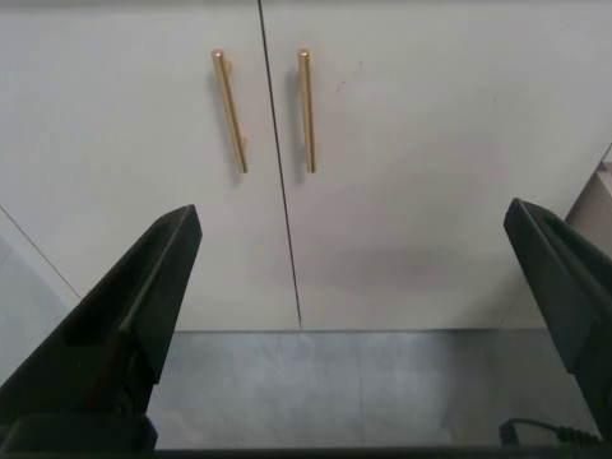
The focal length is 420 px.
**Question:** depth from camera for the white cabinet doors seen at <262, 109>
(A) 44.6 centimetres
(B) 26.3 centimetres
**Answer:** (A)

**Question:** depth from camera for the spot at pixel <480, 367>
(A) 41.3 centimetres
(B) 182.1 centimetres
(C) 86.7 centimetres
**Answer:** (C)

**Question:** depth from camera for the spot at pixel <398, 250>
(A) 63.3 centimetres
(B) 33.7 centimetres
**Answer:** (A)

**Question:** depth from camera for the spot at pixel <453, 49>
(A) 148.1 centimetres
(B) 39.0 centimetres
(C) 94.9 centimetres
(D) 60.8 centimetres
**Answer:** (B)

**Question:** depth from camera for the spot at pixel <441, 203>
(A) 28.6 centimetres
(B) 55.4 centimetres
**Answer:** (B)

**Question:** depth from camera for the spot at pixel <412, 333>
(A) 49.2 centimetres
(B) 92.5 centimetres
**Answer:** (B)

